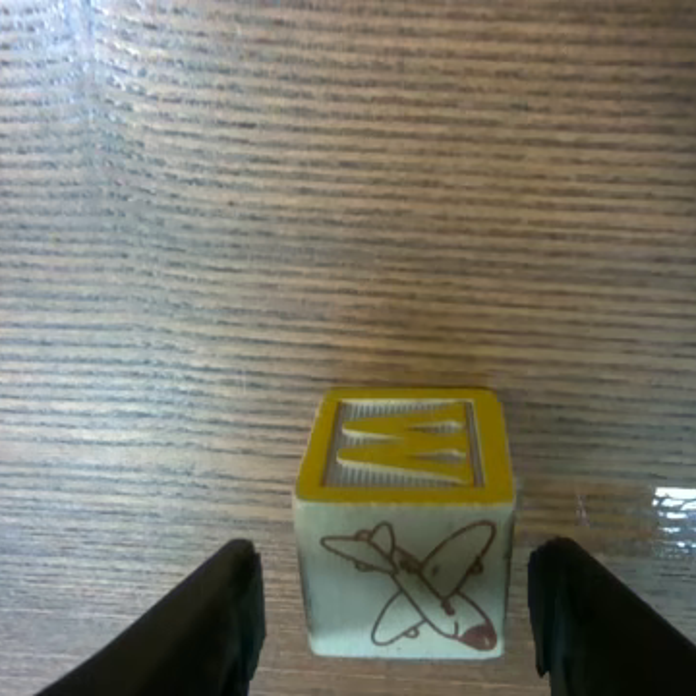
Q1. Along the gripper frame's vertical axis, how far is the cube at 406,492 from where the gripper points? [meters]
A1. up 0.018 meters

